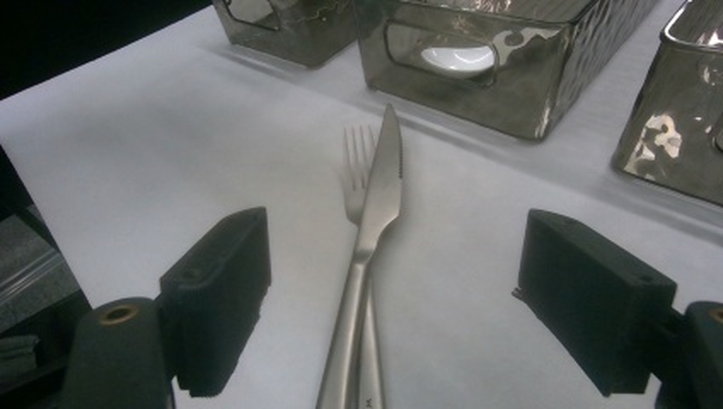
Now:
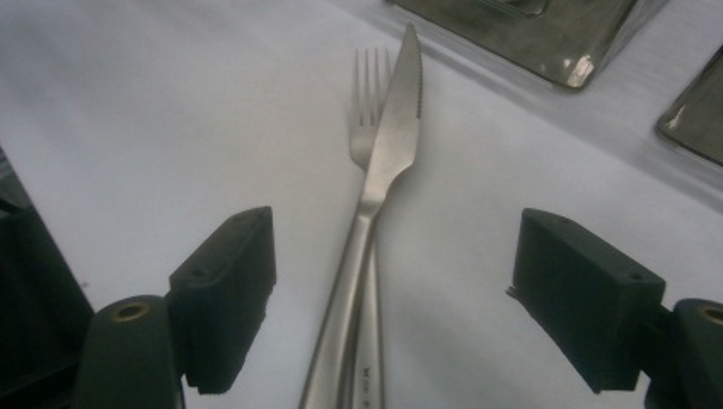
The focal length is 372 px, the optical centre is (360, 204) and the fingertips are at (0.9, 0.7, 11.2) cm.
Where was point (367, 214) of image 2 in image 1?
[361, 262]
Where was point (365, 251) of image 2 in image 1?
[362, 293]
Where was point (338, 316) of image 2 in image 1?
[340, 352]
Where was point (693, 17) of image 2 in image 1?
[631, 73]
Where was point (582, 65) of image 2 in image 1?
[537, 120]
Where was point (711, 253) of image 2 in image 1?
[679, 267]
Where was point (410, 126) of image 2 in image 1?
[393, 185]
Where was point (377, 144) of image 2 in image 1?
[368, 202]
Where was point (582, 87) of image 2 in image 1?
[543, 138]
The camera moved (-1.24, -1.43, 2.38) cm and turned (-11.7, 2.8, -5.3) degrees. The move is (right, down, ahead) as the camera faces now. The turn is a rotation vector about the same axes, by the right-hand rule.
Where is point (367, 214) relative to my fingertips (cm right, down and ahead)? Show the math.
In image 1: (361, 262)
Lens distortion: small
Corrected for the turn = (361, 262) rotated by (11.7, -2.8, 5.3) degrees = (341, 185)
Parallax in y = 185 - 214 = -29 px
Pixels from centre = 185 - 204 = -19 px
Depth = (focal length · move down - pixels from centre · move ahead) / parallax = (372 · (-1.43) - (-19) · 2.38) / (-29) = (-531.96 - (-45.22)) / (-29) = -486.74 / (-29) = 16.8 cm
Right of the camera = (x - centre x) · depth / focal length = (367 - 360) · 16.8 / 372 = 0.3 cm
Down from the camera = (y - centre y) · depth / focal length = (214 - 204) · 16.8 / 372 = 0.5 cm
Offset = (right, down, depth) - fingertips = (0.3, 0.5, 16.8) - (0.9, 0.7, 11.2) = (-0.6, -0.2, 5.6) cm
Between the fingers? no
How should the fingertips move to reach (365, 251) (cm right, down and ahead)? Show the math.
In image 1: (362, 293)
Lens distortion: small
Corrected for the turn = (362, 293) rotated by (11.7, -2.8, 5.3) degrees = (339, 215)
Parallax in y = 215 - 251 = -36 px
Pixels from centre = 215 - 204 = 11 px
Depth = (focal length · move down - pixels from centre · move ahead) / parallax = (372 · (-1.43) - 11 · 2.38) / (-36) = (-531.96 - 26.18) / (-36) = -558.14 / (-36) = 15.5 cm
Right of the camera = (x - centre x) · depth / focal length = (365 - 360) · 15.5 / 372 = 0.2 cm
Down from the camera = (y - centre y) · depth / focal length = (251 - 204) · 15.5 / 372 = 2.0 cm
Offset = (right, down, depth) - fingertips = (0.2, 2.0, 15.5) - (0.9, 0.7, 11.2) = (-0.7, 1.3, 4.3) cm
Between the fingers? no
